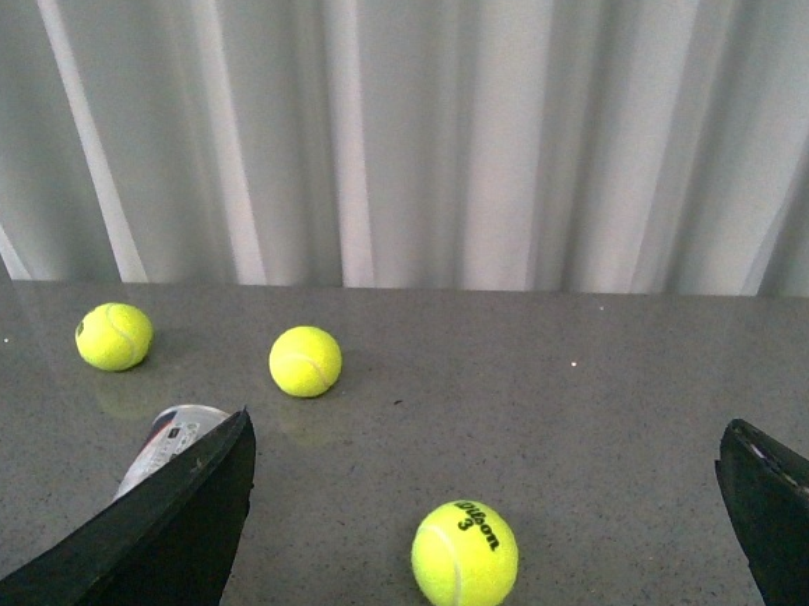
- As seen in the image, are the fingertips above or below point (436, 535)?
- In the image, the fingertips are above point (436, 535).
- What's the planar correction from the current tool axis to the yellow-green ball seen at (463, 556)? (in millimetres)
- Shift 9 mm to the right and 209 mm down.
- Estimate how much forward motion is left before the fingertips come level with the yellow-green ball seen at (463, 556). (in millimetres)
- 124 mm from the fingertips.
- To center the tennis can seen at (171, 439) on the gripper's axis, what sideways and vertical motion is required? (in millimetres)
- Aligning the claw with the tennis can seen at (171, 439) in the gripper frame takes 192 mm to the left and 206 mm down.
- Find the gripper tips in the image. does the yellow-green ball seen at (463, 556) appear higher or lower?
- The yellow-green ball seen at (463, 556) is lower in the image.
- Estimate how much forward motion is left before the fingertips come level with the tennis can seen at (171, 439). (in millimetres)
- 214 mm from the fingertips.
